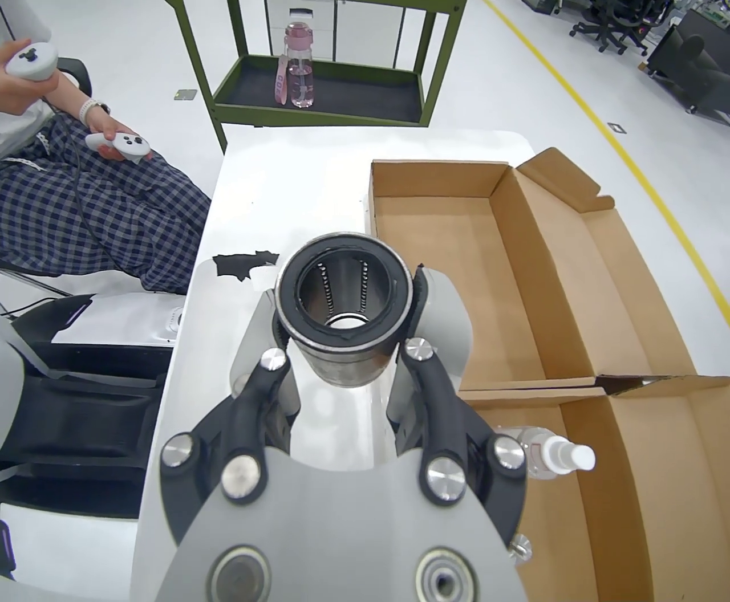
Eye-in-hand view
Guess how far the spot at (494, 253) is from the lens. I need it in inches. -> Approximately 15.8 inches.
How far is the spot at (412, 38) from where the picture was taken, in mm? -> Approximately 2029 millimetres.
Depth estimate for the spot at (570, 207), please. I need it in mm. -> Approximately 458 millimetres.
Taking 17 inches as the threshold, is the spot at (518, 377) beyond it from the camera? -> Nope.
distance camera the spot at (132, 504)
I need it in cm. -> Approximately 48.3 centimetres.
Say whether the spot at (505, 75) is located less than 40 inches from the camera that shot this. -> Nope.
